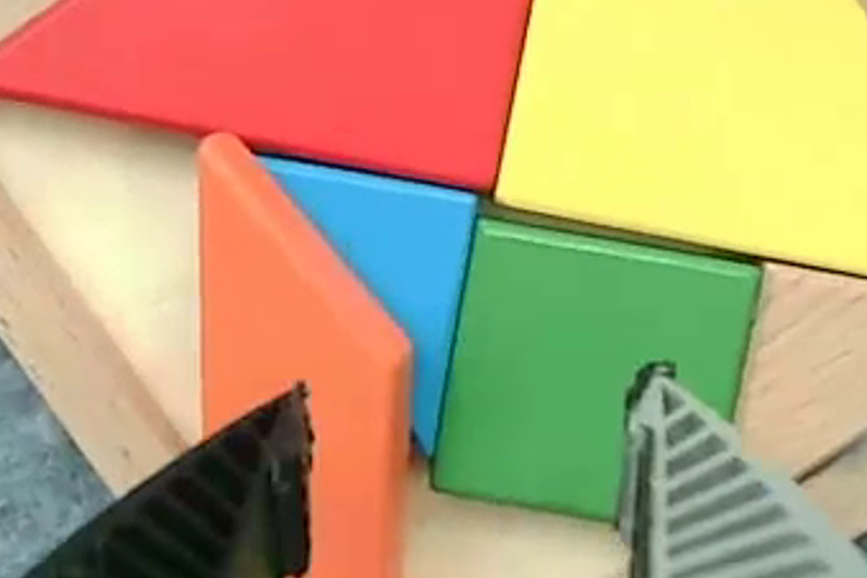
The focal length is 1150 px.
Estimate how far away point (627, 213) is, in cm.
13.9
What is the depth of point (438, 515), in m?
0.15
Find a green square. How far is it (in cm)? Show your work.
Location: (563, 313)
Opposite edges: (572, 511), (619, 242)
Size in the image = √((619 − 572)² + (511 − 242)²) = 273 px
Physical size ≈ 3.4 cm
Distance = focal length × physical size / size in the image = 1150 × 3.4 / 273 = 14.3 cm
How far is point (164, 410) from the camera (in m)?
0.15
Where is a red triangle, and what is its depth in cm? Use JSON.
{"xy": [331, 6], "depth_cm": 13.8}
